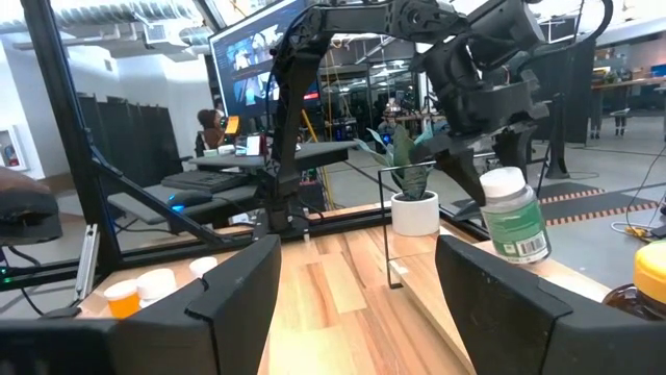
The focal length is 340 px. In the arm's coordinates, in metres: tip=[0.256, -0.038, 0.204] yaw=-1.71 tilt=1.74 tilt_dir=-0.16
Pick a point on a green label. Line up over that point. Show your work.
Green label: pixel (516, 227)
Spot straight below the gripper: below the picture
Error right in the picture ~ 0.209 m
Error up in the picture ~ 0.292 m
Picture right, in the arm's axes = (cos(yaw), sin(yaw)) = (cos(-1.71), sin(-1.71)) = (-0.139, -0.990)
Picture up, in the arm's axes = (-sin(yaw), cos(yaw)) = (0.990, -0.139)
Move = error right * picture right + error up * picture up = 0.209 * (-0.139, -0.990) + 0.292 * (0.990, -0.139) = (0.260, -0.247) m
Target = tip + move = (0.256, -0.038) + (0.260, -0.247) = (0.516, -0.285) m
Distance to move = sqrt(0.260**2 + (-0.247)**2) = 0.359 m
Lined up already (within 0.02 m)? 0.359 >= 0.02, so no
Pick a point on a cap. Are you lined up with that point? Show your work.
Cap: pixel (503, 181)
Spot straight below the gripper: below the picture
Error right in the picture ~ 0.198 m
Error up in the picture ~ 0.302 m
Picture right, in the arm's axes = (cos(yaw), sin(yaw)) = (cos(-1.71), sin(-1.71)) = (-0.139, -0.990)
Picture up, in the arm's axes = (-sin(yaw), cos(yaw)) = (0.990, -0.139)
Move = error right * picture right + error up * picture up = 0.198 * (-0.139, -0.990) + 0.302 * (0.990, -0.139) = (0.271, -0.238) m
Target = tip + move = (0.256, -0.038) + (0.271, -0.238) = (0.527, -0.276) m
Distance to move = sqrt(0.271**2 + (-0.238)**2) = 0.361 m
Lined up (within 0.02 m)? 0.361 >= 0.02, so no
